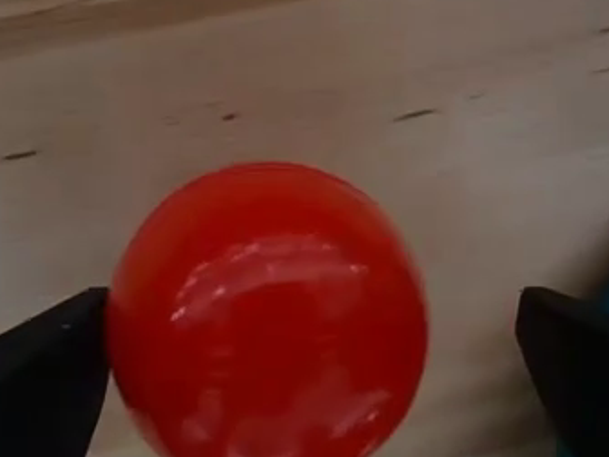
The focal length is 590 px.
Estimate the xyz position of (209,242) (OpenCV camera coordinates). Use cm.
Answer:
(-1.4, 0.2, 8.6)

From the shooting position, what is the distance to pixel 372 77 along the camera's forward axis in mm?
118

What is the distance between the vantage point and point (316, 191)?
0.305 feet

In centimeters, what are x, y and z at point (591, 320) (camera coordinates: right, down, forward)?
(4.4, 1.4, 9.2)

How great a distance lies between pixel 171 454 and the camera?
93 millimetres

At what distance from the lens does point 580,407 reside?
0.09 m

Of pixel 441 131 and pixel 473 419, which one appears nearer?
pixel 441 131

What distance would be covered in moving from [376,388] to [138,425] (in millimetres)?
39

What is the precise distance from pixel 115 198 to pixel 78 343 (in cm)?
3.8

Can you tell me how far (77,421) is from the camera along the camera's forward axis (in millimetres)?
87

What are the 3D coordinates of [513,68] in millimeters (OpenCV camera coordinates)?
(43, -33, 123)

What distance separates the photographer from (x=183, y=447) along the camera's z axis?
0.09m

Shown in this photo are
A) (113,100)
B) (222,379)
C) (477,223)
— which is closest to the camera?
(222,379)

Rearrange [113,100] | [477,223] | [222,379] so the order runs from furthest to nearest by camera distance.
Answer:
[477,223]
[113,100]
[222,379]

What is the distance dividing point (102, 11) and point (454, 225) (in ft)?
0.28

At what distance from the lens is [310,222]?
88mm

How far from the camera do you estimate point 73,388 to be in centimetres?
8.5

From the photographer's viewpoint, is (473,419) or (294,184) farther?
(473,419)

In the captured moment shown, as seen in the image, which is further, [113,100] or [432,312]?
[432,312]

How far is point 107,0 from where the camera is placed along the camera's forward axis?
106 mm

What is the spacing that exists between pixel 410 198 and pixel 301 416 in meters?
0.06

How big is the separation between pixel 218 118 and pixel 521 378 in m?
0.10

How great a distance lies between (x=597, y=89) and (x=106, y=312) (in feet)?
0.36
